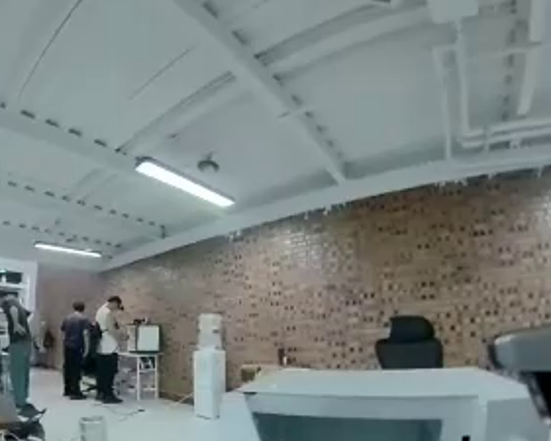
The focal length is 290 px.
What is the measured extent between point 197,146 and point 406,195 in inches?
84.73

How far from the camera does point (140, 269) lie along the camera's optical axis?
16.274 feet

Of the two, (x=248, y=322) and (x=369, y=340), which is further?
(x=248, y=322)

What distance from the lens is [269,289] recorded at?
136.50 inches

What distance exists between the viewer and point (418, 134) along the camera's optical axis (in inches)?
113.94

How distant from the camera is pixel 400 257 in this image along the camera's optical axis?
282.2 cm

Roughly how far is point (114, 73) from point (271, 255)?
8.090 feet

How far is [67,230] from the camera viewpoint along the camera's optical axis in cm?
422.6

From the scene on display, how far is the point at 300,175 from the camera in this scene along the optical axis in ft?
11.996

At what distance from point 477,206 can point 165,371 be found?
14.882 ft

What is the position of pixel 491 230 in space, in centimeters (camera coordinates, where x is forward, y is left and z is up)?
(248.8, -196.7, 1.3)

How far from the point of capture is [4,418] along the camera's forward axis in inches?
26.63

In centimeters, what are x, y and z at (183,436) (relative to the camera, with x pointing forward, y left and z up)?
(229.3, 90.3, -207.6)

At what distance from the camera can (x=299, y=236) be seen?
11.470 ft

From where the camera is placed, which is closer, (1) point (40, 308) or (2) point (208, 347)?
(2) point (208, 347)

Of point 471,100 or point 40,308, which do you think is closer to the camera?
point 471,100

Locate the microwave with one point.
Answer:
[397, 422]

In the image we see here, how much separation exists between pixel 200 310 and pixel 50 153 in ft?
8.881
